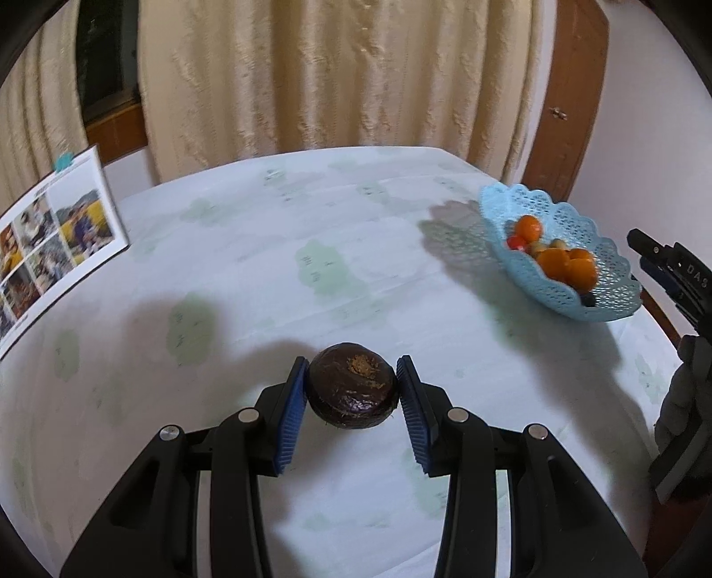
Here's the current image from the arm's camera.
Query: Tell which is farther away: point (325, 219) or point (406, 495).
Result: Point (325, 219), I'd say.
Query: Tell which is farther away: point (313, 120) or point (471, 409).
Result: Point (313, 120), I'd say.
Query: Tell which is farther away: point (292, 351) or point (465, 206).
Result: Point (465, 206), I'd say.
